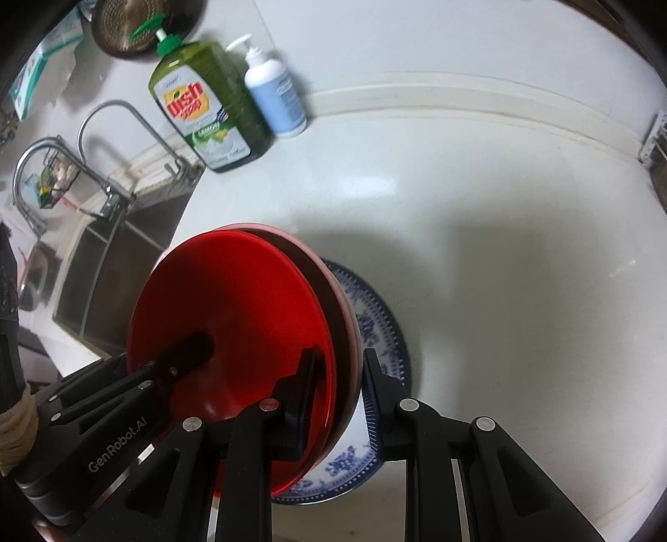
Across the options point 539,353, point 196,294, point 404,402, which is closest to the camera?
point 404,402

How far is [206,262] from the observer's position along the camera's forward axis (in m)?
0.123

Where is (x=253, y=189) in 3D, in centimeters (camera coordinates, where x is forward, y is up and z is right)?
(30.7, 12.8, -11.0)

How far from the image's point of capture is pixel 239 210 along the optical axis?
29.8cm

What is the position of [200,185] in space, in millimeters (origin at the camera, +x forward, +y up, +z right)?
(351, 164, -222)

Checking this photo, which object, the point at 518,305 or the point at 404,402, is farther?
the point at 518,305

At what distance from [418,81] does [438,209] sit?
0.219 meters

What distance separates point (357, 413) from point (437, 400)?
62mm

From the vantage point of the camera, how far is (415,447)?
5.7 centimetres

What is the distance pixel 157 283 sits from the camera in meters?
0.115

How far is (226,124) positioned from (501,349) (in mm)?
389

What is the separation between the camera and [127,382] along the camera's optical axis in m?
0.080

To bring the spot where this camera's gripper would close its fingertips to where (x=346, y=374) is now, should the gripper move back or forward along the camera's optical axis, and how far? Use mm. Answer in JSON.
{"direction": "back", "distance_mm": 39}

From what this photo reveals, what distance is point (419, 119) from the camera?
291mm

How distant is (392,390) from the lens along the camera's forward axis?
0.276ft

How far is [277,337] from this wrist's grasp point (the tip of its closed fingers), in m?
0.037

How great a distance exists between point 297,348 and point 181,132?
32.9cm

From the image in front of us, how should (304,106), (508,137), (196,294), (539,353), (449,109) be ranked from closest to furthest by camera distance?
(196,294), (539,353), (508,137), (449,109), (304,106)

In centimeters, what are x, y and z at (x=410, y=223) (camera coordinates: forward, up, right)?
(23.1, 6.0, 7.0)

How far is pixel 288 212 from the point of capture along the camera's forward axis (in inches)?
10.76

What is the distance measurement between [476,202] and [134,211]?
65.4cm

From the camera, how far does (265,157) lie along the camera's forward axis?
1.084 feet

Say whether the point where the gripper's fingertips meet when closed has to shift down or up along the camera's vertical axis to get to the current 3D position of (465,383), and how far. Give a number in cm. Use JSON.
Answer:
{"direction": "down", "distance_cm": 3.7}

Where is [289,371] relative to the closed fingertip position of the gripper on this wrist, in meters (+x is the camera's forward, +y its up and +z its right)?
(0.007, -0.011, -0.028)

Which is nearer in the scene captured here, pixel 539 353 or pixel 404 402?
pixel 404 402

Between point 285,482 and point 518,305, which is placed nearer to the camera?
point 285,482

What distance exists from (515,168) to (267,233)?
0.965 ft
